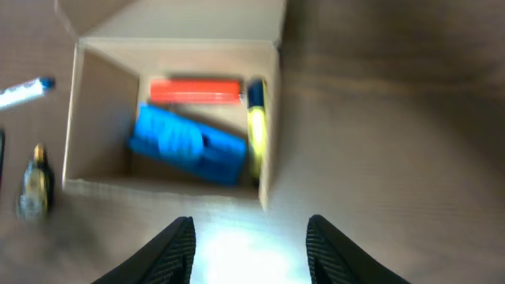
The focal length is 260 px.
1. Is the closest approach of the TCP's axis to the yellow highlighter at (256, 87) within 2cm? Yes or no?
yes
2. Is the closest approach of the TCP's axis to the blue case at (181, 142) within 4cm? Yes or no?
no
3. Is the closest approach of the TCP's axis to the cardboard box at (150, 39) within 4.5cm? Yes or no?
no
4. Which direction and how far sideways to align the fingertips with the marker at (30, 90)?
30.6cm left
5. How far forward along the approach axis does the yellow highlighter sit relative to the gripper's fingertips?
21.7cm
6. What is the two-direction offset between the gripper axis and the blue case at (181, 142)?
7.9cm left and 5.2cm down
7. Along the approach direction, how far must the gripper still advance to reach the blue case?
19.3cm
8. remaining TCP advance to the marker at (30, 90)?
27.4cm
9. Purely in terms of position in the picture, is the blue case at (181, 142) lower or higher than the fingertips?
higher
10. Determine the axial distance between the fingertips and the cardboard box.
17.6cm
